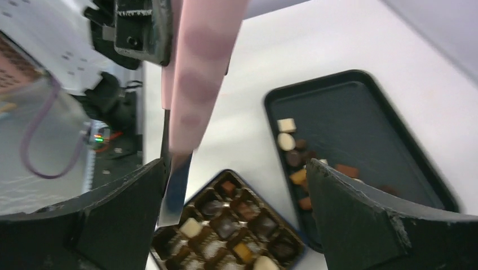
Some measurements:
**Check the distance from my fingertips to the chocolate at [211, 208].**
0.295 m

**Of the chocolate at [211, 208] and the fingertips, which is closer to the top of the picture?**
The fingertips

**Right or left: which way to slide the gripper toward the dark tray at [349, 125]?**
Right

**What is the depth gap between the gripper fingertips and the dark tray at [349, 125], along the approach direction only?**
0.243 m

